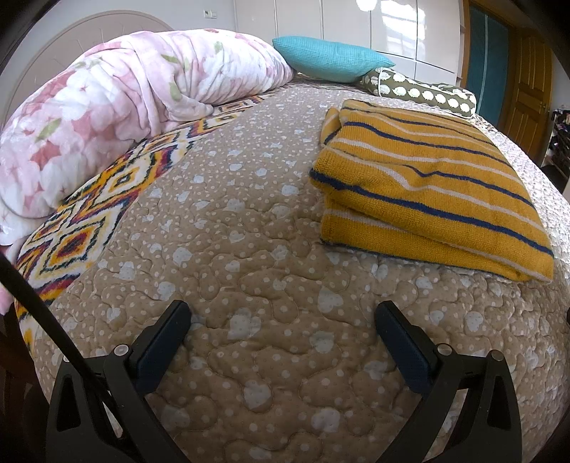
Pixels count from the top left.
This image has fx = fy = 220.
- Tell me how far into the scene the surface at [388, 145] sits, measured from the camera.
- The depth of the surface at [388, 145] is 142 mm.
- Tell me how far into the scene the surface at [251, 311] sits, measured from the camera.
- The depth of the surface at [251, 311] is 108 mm.
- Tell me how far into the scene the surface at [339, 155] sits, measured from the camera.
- The depth of the surface at [339, 155] is 113 mm.
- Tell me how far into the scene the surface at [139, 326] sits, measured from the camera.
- The depth of the surface at [139, 326] is 93 mm.
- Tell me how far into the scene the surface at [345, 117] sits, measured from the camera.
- The depth of the surface at [345, 117] is 165 mm.
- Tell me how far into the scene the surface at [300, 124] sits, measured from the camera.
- The depth of the surface at [300, 124] is 304 mm.
